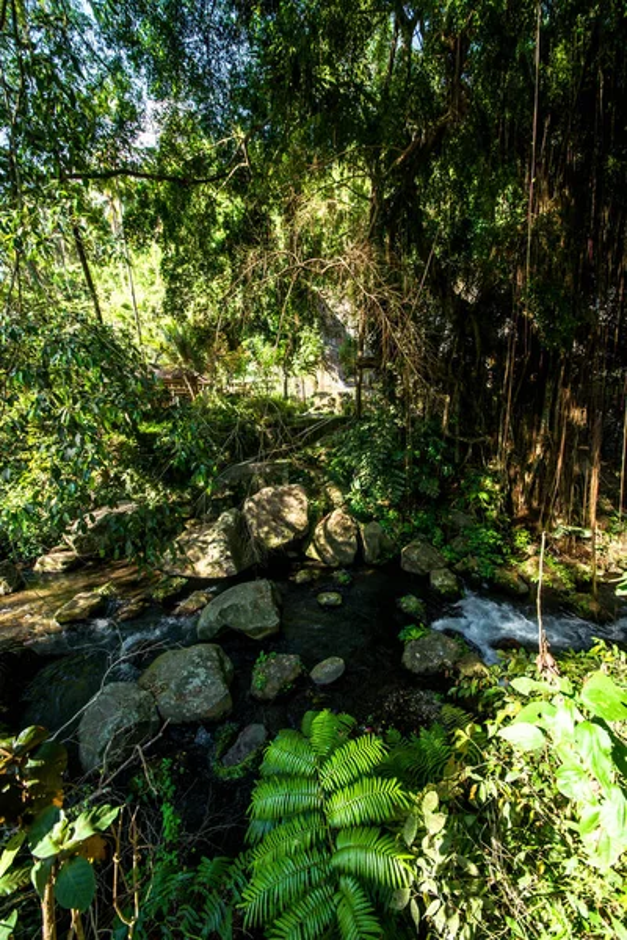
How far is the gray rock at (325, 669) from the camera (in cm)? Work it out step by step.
Opposite edges: (311, 681), (344, 661)
True span ≈ 36.1 cm
Apparent span = √((344 - 311)² + (681 - 661)²) = 39 px
Focal length ≈ 380 px
Distance from the camera = focal length × true span / apparent span = 380 × 36.1 / 39 = 351.7 cm
